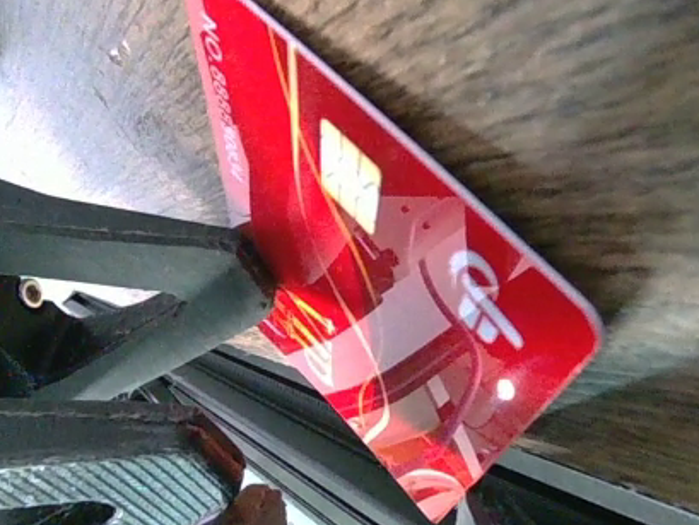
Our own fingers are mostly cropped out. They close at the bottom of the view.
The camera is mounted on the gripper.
Q: in the gripper's frame, how should the end effector translate to align with the red credit card seen at (417, 313)?
A) right: 0.2 inches and down: 1.5 inches
B) right: 0.2 inches and up: 1.5 inches
Answer: B) right: 0.2 inches and up: 1.5 inches
